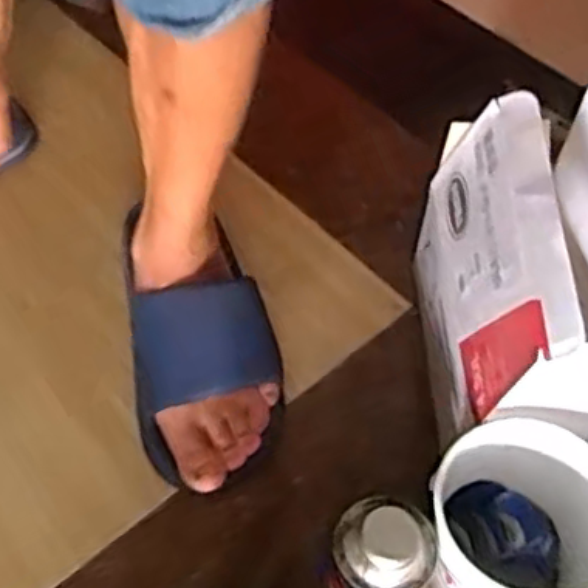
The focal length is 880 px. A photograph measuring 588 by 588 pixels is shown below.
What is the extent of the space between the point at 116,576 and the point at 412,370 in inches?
11.69

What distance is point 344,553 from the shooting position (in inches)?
22.28

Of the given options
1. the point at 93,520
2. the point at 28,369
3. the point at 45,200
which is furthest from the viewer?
the point at 45,200

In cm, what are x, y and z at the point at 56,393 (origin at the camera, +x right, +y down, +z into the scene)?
(-20.2, 8.5, 72.8)

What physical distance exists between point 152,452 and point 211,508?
0.209 feet

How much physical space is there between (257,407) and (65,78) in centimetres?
43.8

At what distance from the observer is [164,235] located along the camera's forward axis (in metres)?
0.663

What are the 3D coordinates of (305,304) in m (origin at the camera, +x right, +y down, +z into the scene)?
(0.009, 0.009, 0.783)

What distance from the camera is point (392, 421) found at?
0.725 m

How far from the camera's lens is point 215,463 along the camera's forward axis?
2.181 ft

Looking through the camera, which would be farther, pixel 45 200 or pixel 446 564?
pixel 45 200

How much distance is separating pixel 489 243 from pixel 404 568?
0.729 feet

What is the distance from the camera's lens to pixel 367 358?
76.5 cm

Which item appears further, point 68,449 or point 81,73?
point 81,73

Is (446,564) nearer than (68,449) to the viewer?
Yes

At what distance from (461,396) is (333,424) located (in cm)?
13.2

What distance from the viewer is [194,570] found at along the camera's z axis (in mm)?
645

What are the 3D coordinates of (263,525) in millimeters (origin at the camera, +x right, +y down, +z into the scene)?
(-24, 176, 666)

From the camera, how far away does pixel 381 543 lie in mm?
553

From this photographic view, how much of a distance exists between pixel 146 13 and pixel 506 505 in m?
0.426

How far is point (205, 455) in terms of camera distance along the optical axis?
665 mm

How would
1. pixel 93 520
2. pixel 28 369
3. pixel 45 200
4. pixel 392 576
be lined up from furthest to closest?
pixel 45 200
pixel 28 369
pixel 93 520
pixel 392 576

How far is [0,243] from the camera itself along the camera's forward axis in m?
0.812
